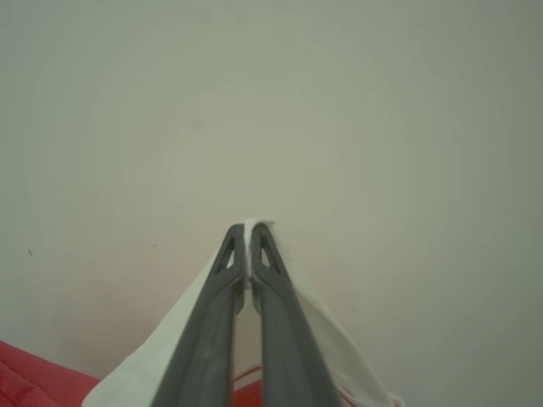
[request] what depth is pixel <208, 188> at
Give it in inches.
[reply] 11 inches
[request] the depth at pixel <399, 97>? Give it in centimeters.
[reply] 23 centimeters
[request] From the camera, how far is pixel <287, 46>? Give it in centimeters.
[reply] 24 centimeters
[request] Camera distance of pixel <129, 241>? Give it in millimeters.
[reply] 293 millimeters
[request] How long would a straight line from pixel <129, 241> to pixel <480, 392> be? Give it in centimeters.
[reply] 38 centimeters
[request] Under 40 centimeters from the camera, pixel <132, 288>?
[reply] Yes
